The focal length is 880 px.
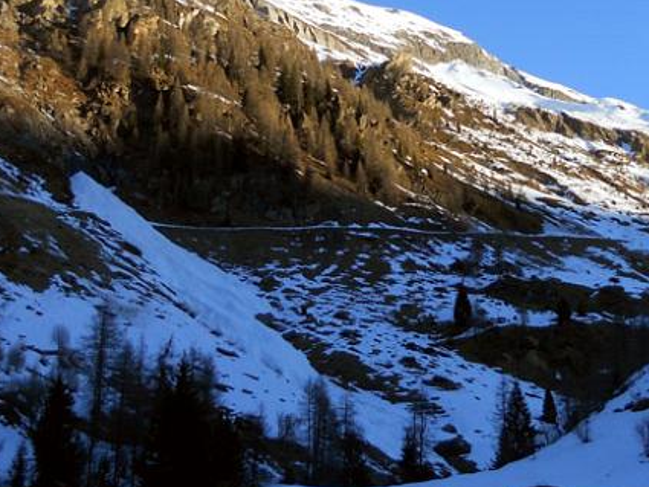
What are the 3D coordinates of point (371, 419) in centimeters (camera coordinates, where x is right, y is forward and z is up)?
(378, 7060, -1356)

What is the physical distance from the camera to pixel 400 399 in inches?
3139

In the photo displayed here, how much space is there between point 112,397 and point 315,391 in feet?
55.9

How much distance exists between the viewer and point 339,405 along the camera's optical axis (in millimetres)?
69190

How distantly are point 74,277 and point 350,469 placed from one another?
27.9 m

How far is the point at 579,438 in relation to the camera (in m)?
49.8

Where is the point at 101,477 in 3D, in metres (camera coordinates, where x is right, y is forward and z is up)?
(-10.25, 42.58, -10.66)

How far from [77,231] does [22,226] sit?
773cm

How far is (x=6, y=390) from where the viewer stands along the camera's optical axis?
155ft

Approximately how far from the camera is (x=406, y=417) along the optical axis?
244 feet

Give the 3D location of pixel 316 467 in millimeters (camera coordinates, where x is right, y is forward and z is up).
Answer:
(-392, 55238, -13464)

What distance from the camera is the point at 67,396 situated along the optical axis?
41386 mm

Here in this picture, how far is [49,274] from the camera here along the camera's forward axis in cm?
6739

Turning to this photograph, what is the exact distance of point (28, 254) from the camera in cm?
6871

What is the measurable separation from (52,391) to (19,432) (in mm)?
5023

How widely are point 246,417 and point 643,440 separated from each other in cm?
2440

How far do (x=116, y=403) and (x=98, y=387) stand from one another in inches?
54.9

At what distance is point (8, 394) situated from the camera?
46.5 metres
